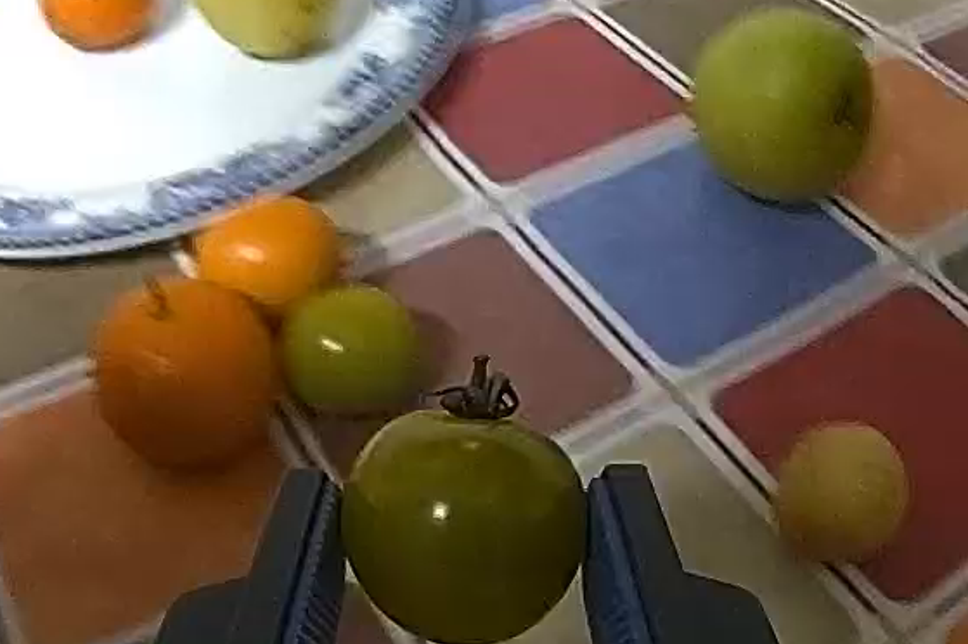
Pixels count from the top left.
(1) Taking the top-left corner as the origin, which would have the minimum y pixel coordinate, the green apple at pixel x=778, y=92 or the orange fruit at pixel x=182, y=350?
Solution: The green apple.
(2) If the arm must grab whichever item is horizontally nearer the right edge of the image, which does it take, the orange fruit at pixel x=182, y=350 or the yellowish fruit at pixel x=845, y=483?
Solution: The yellowish fruit.
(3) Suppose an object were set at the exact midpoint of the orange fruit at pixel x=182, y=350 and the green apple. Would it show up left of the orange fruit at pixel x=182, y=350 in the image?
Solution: No.
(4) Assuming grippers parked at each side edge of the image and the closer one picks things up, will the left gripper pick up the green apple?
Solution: No.
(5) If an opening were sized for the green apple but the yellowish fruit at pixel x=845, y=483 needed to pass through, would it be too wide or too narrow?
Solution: Too wide.
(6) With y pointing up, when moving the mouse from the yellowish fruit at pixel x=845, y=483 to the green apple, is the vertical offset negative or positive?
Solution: Positive.
